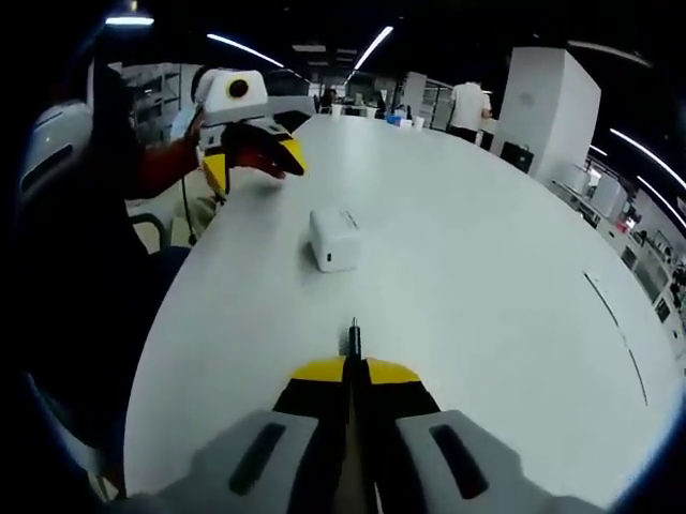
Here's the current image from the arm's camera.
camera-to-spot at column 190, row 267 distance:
17.0cm.
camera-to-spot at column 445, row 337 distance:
14.9cm.
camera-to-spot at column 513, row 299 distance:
18.5cm.
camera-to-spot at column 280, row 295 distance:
16.3cm.
